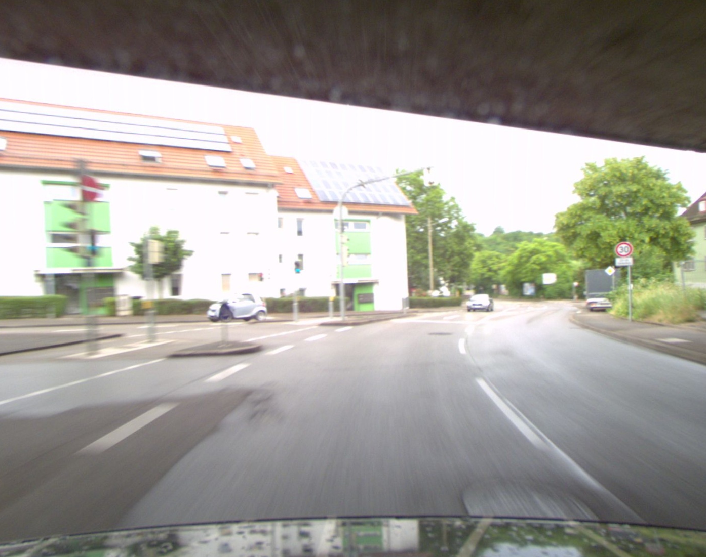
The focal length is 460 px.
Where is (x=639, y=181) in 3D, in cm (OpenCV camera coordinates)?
(2480, -838, 4169)

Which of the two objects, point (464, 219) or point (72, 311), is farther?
point (464, 219)

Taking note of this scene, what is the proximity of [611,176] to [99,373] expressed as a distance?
145 feet

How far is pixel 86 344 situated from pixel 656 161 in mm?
45149

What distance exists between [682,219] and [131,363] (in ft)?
149

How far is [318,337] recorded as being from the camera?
14.9 m

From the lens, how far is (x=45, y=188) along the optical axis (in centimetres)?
2530

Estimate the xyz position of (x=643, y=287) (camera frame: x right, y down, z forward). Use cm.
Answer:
(1689, 56, 2790)

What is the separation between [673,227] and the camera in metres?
39.4

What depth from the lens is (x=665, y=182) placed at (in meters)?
40.1

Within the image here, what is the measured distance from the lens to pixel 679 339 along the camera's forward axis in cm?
1239

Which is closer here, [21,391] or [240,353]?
[21,391]

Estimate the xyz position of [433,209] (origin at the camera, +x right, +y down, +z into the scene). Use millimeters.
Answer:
(8926, -7902, 53402)

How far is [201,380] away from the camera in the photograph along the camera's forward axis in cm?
777

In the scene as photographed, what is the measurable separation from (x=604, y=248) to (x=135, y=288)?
38.2 metres

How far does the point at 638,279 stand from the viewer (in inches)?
1219

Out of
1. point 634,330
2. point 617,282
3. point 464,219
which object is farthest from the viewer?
point 464,219

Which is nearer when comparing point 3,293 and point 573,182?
point 3,293

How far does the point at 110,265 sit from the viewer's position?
26717 millimetres

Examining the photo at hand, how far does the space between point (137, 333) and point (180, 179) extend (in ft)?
51.1

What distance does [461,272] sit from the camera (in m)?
55.0

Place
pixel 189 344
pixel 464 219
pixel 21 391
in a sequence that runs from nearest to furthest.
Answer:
pixel 21 391
pixel 189 344
pixel 464 219

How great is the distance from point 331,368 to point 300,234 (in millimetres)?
30918
